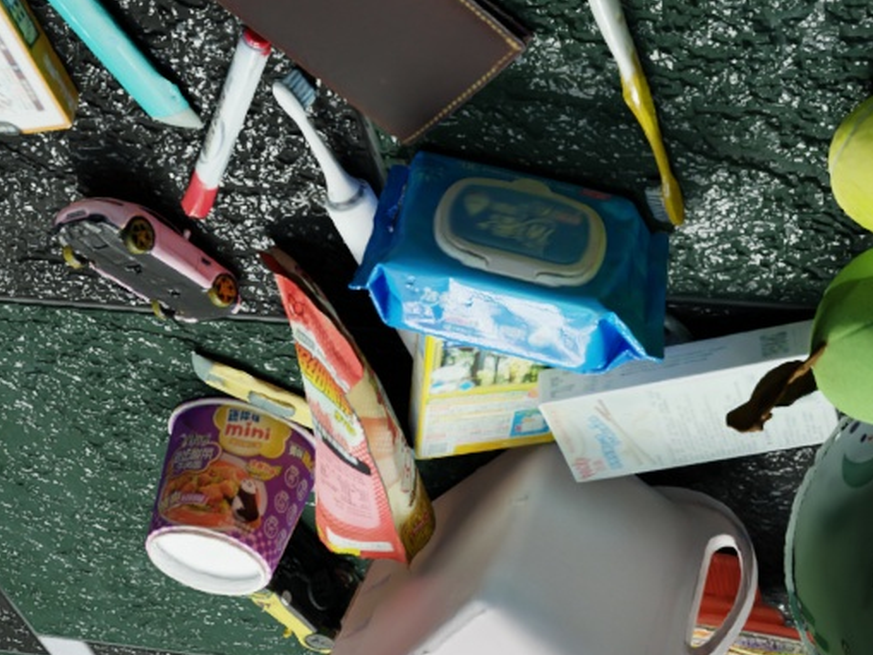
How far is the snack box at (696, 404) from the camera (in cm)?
87.8
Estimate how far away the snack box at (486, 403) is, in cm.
89.1
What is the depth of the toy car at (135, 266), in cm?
89.6
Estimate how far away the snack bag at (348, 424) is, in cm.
92.4
